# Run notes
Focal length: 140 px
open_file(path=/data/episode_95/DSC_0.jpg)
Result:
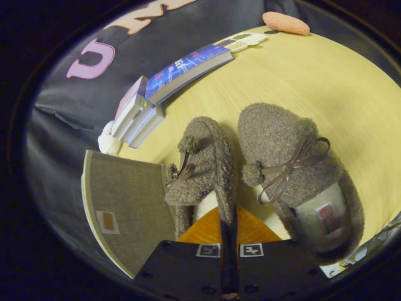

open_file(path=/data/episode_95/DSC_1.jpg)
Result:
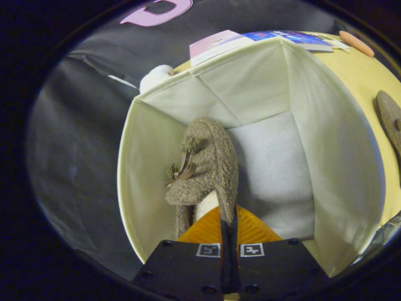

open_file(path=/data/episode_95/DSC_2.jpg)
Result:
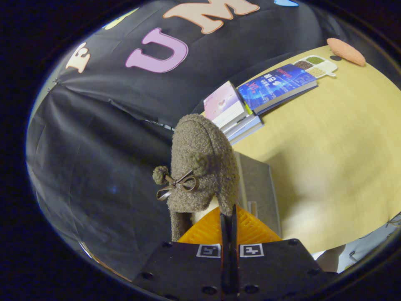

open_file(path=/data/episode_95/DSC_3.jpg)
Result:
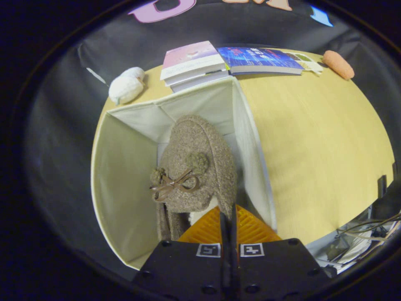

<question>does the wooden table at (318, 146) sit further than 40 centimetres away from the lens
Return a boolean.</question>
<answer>false</answer>
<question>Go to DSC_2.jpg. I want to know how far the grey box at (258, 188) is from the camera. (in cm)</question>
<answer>25.4 centimetres</answer>
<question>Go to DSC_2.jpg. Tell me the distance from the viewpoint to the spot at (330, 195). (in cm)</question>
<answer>19.2 centimetres</answer>
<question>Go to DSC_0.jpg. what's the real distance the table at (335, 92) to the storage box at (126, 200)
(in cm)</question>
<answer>39.8 centimetres</answer>
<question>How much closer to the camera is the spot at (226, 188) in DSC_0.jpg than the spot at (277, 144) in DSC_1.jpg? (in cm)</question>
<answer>6.4 centimetres</answer>
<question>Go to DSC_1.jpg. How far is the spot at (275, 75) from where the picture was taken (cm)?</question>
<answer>11.7 centimetres</answer>
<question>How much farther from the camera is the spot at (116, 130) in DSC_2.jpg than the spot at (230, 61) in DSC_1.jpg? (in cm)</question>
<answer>63.1 centimetres</answer>
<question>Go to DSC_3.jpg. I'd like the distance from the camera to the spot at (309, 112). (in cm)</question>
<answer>26.1 centimetres</answer>
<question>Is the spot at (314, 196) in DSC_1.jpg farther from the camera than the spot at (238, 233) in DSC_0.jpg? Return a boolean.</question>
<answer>true</answer>
